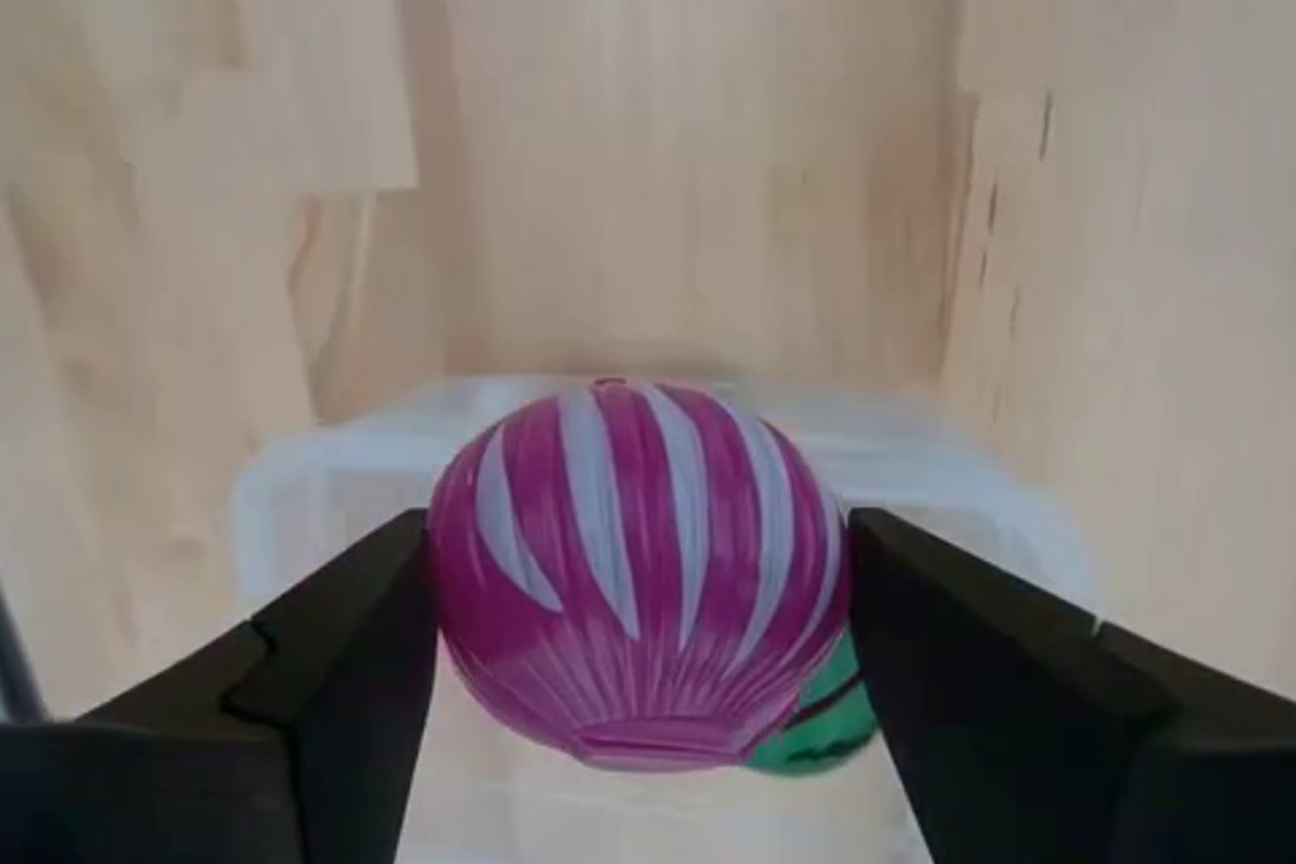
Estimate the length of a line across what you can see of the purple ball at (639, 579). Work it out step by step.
Actual size ~ 4.3 cm
Opposite edges: (639, 384), (639, 768)
Size in the image = 768 - 384 = 384 px
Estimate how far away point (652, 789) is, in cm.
30.2
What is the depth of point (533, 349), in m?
0.252
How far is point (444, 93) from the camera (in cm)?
23.1
